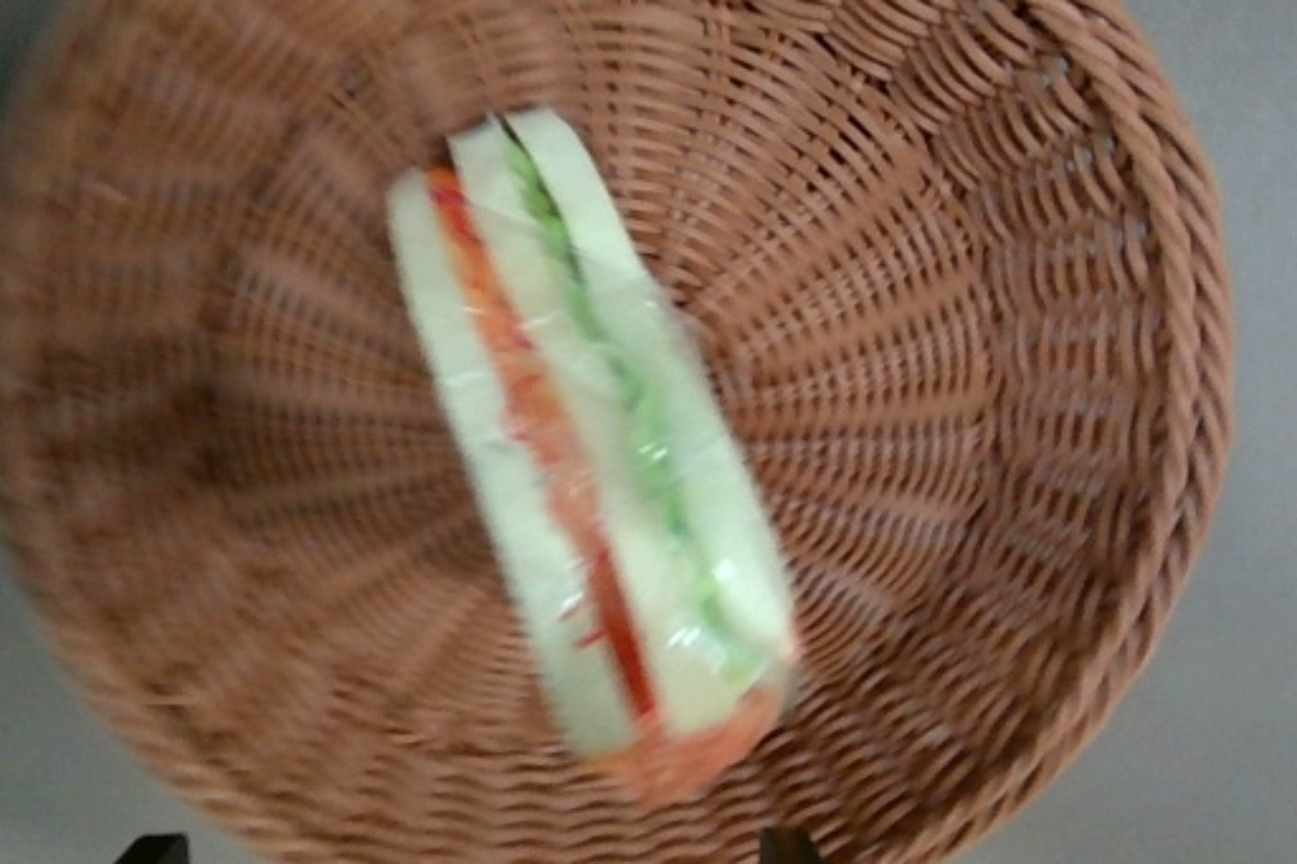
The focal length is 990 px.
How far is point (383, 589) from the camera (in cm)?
27.5
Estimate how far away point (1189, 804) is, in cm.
31.8
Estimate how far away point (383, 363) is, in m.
0.259
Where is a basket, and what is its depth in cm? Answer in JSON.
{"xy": [966, 333], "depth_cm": 25.9}
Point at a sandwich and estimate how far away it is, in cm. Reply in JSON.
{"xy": [596, 457], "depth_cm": 18.4}
